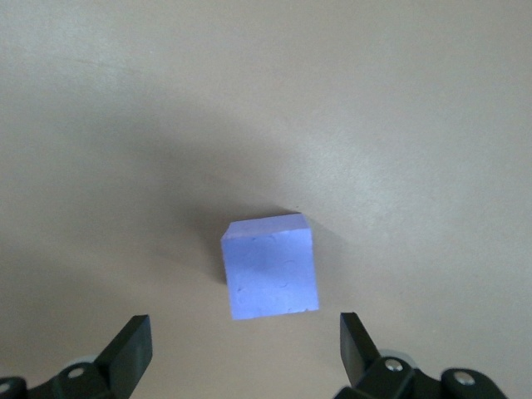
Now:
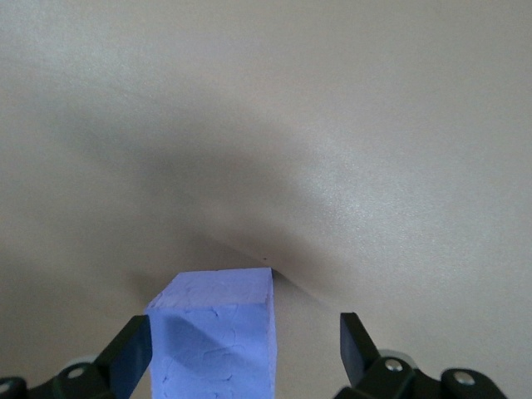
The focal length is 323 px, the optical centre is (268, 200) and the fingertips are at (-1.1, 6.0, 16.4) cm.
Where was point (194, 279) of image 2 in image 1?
[246, 224]
